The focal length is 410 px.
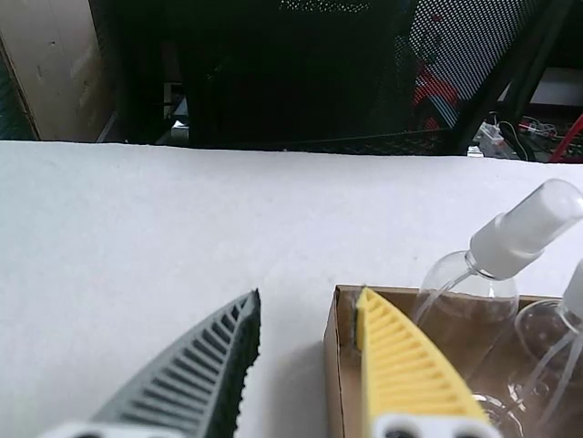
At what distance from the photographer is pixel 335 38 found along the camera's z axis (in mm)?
512
